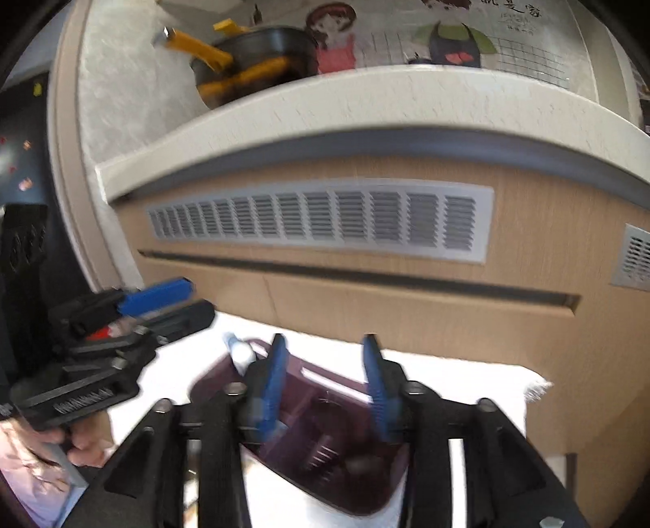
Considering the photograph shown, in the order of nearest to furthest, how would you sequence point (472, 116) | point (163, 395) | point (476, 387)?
point (472, 116)
point (476, 387)
point (163, 395)

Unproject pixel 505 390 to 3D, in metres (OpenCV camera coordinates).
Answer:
(0.229, 0.144, 0.229)

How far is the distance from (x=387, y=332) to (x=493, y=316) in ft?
0.464

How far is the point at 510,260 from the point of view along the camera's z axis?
0.672 feet

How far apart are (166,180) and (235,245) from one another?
7.34 inches

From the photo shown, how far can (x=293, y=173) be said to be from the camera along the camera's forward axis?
25.8 cm

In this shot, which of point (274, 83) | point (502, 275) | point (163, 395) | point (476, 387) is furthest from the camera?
point (274, 83)

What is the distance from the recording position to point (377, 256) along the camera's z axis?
10.66 inches

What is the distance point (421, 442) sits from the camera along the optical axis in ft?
0.160

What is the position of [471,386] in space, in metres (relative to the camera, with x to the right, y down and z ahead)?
(0.184, 0.138, 0.250)

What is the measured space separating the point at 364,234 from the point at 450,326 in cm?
15.5

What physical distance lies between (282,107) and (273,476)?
36.9cm

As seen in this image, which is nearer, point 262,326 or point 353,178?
point 353,178

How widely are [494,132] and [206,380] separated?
1.113ft

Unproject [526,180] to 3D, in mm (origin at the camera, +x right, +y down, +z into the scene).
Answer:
(187, -88, 161)

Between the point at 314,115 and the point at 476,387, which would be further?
the point at 476,387

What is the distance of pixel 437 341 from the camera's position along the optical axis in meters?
0.295

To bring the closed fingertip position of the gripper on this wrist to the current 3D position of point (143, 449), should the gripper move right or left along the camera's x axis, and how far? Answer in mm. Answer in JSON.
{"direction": "left", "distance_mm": 52}

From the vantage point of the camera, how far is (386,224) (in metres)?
0.247

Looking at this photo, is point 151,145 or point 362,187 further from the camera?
point 151,145

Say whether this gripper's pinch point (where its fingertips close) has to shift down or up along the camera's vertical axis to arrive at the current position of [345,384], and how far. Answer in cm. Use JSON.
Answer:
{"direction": "down", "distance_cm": 4.8}

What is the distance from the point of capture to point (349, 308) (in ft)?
1.073

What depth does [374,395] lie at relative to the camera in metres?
0.081

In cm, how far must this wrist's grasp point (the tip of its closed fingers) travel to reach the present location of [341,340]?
24.2

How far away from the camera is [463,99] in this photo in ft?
0.446

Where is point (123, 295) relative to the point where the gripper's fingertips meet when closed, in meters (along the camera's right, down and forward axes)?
(-0.148, -0.022, 0.011)

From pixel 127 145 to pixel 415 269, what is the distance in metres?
0.768
